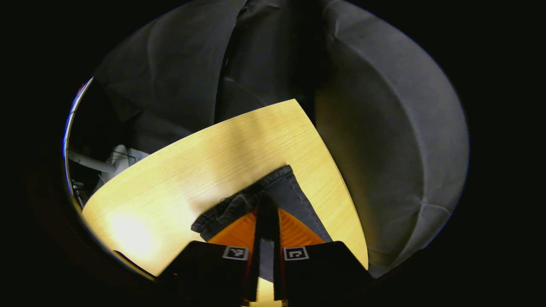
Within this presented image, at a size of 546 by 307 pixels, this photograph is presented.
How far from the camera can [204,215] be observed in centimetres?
16.0

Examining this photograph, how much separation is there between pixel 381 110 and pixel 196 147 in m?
0.280

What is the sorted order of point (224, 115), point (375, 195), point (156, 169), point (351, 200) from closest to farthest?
1. point (156, 169)
2. point (375, 195)
3. point (351, 200)
4. point (224, 115)

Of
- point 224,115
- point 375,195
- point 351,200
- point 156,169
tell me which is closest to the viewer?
point 156,169

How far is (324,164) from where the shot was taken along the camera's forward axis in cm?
26.0

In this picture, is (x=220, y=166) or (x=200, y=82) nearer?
(x=220, y=166)

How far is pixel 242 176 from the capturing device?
0.200 meters

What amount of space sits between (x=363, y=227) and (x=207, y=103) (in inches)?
26.56

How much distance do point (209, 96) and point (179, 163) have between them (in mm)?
343

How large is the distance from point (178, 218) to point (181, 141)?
13.5 centimetres

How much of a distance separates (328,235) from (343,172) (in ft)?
0.522

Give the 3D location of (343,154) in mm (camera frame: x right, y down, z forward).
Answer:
(144, -3, 247)

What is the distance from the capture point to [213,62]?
271 millimetres

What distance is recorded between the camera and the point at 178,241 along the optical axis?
13.7 cm

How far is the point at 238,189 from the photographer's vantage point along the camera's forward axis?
193mm

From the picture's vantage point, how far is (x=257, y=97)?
0.408 m

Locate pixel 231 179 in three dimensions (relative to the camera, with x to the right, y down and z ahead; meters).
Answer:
(-0.059, 0.039, 0.194)

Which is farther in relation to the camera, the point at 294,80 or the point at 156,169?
the point at 294,80

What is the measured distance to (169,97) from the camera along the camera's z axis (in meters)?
0.375

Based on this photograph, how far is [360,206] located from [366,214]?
0.030 meters

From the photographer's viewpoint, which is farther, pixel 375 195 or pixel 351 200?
pixel 351 200

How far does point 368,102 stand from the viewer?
0.148 m

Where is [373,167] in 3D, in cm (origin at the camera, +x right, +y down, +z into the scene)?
(17.7, 2.2, 18.8)
